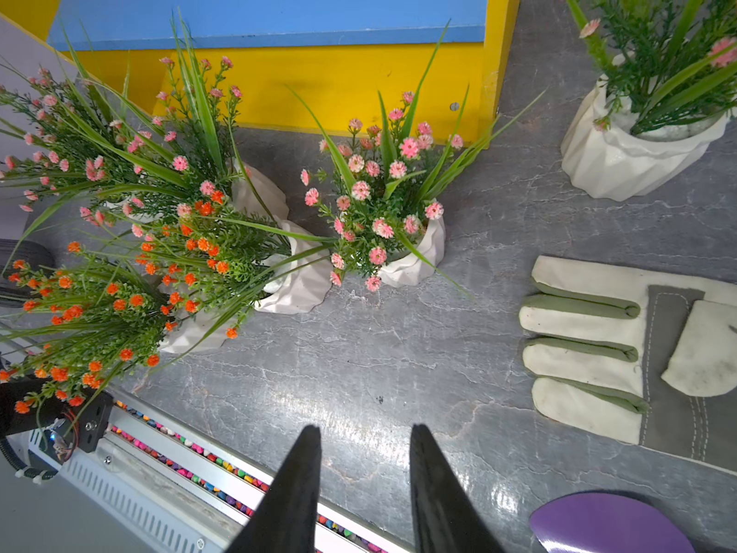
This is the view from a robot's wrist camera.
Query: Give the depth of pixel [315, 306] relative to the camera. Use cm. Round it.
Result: 36 cm
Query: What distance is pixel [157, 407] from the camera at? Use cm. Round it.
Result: 40 cm
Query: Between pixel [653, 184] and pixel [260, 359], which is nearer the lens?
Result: pixel [653, 184]
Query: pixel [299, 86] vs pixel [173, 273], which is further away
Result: pixel [299, 86]
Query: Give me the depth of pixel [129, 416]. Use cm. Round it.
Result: 41 cm
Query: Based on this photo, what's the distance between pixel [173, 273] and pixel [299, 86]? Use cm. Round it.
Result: 29 cm
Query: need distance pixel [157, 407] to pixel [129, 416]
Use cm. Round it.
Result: 5 cm
